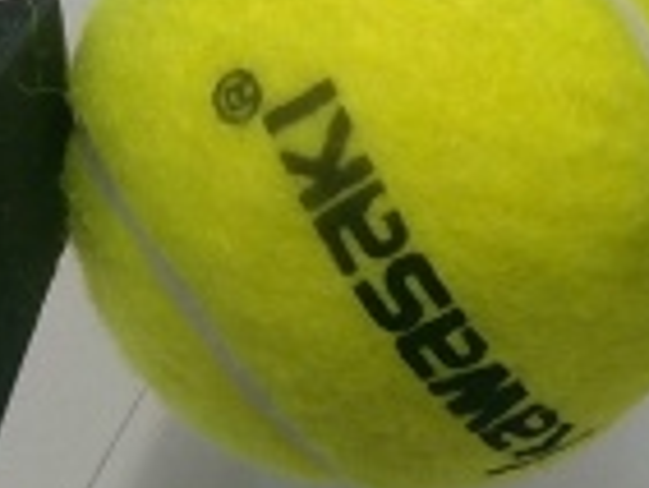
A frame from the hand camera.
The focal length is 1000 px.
Input: What's the depth of the ball near (x=402, y=158) in this frame?
Output: around 6.8cm
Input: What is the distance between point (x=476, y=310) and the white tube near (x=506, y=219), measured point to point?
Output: not visible
